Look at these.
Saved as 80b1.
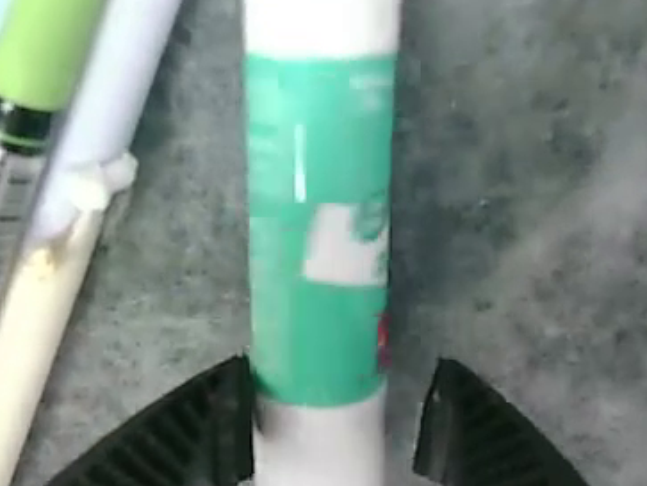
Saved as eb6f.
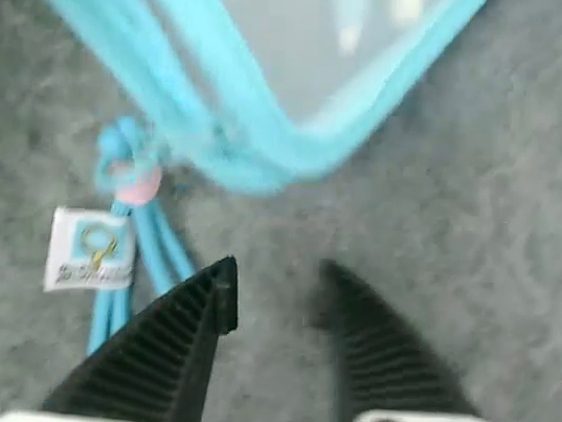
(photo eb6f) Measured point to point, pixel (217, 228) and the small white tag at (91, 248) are 4.6cm apart.
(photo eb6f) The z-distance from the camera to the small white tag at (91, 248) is 17.1cm.
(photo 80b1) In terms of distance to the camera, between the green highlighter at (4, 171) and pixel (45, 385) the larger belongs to pixel (45, 385).
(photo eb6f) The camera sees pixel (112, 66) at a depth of 16.7cm.
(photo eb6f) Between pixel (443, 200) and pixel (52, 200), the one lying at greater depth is pixel (443, 200).
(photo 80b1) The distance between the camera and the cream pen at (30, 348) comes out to 11.7cm.
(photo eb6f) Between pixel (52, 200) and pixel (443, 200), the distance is 15.7cm.
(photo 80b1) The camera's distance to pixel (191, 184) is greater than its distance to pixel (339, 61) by 2.3cm.
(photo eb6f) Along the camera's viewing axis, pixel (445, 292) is 20.9cm out.
